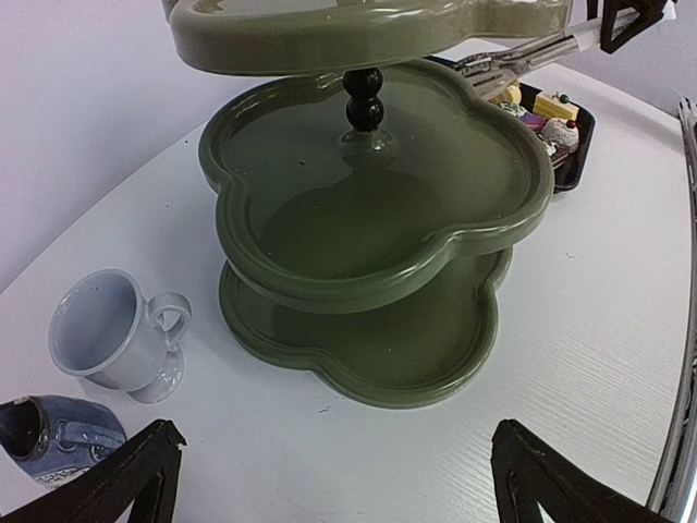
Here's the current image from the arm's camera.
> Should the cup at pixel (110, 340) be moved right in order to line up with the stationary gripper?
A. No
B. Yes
B. Yes
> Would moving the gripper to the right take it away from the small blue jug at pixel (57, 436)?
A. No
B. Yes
B. Yes
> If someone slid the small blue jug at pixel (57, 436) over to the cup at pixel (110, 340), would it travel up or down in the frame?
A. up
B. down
A. up
